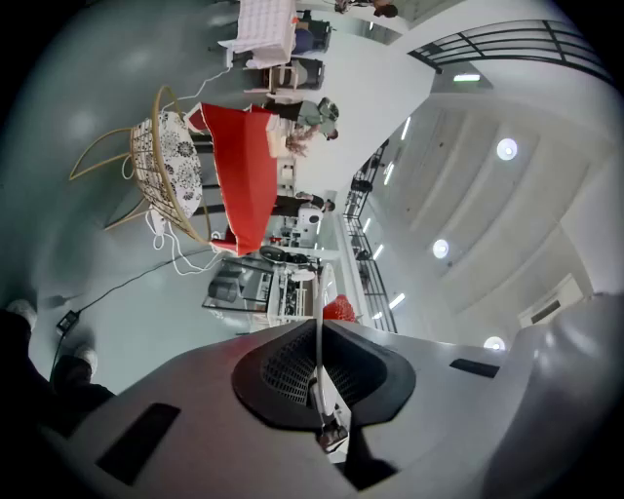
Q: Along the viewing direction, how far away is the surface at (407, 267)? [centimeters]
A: Close to 558.0 cm.
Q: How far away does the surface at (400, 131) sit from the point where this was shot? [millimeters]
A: Estimated at 5459 mm.
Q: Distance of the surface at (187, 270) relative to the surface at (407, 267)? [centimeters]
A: Around 670.5 cm, point to point.
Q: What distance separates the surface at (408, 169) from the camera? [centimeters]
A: It's 587.1 cm away.
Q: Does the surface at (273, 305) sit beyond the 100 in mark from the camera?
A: no
